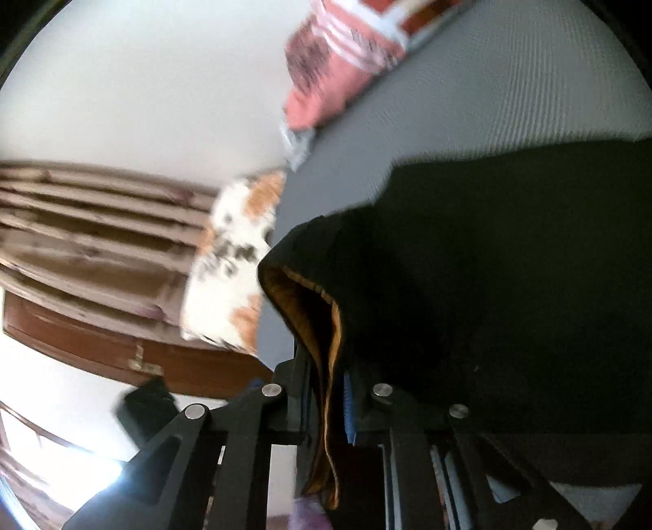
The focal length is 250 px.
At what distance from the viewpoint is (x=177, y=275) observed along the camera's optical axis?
996 mm

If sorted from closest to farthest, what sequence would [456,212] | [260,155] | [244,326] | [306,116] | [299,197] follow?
[456,212], [306,116], [299,197], [244,326], [260,155]

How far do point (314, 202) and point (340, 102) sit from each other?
0.193m

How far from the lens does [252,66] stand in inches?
16.89

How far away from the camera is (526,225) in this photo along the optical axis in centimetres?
10.6

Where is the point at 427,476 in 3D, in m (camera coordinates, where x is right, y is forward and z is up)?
(0.025, 0.042, -0.048)

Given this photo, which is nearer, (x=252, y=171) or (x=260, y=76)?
(x=260, y=76)

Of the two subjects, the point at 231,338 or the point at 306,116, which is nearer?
the point at 306,116

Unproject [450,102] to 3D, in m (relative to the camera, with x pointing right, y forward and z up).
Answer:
(0.121, 0.177, 0.167)

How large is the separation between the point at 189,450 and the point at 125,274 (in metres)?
1.185

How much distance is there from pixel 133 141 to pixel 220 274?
26.60 inches

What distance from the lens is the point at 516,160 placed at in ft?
0.379

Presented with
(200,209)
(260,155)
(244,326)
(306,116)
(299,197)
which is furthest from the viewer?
(200,209)

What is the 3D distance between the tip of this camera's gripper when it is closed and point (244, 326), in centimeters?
58.7

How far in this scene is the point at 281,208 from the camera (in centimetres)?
66.6

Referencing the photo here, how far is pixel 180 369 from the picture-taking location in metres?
1.048

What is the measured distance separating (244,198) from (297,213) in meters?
0.366

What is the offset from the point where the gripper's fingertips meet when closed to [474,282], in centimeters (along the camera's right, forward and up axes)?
(8.9, 0.3, 3.3)

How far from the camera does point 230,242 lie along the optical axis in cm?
75.0

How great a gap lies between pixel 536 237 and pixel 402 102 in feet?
0.807

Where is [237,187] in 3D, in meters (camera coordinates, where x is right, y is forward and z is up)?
(-0.318, 0.843, 0.324)

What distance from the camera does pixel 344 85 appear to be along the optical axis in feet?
1.021

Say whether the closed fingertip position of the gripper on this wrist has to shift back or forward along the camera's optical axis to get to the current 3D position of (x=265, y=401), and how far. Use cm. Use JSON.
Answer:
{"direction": "back", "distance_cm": 5.6}

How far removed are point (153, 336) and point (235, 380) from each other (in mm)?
486

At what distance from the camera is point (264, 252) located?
683 millimetres

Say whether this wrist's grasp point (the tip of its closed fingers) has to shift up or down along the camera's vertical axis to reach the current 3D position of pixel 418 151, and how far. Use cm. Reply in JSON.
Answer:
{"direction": "up", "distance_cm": 16.1}
